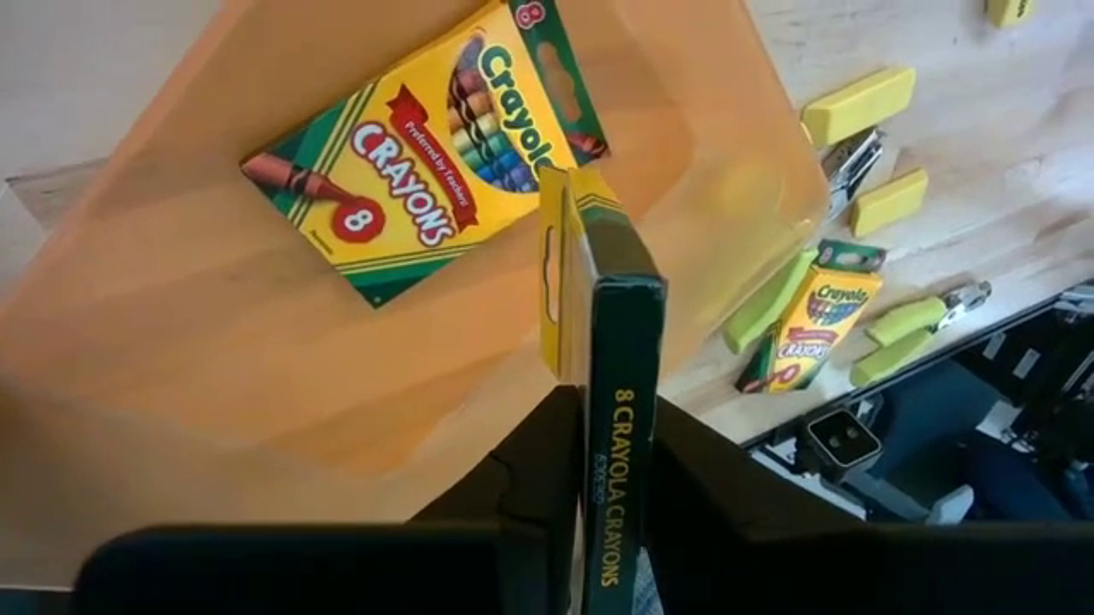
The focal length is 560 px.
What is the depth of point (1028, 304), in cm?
51.7
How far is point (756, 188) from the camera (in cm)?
27.3
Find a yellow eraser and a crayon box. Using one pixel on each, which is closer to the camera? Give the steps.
Yellow eraser: at (841, 113), depth ≈ 26.0 cm
Crayon box: at (404, 176), depth ≈ 18.7 cm
Compare the depths: 18.7 < 26.0
Closer: crayon box
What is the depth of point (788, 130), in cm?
26.0
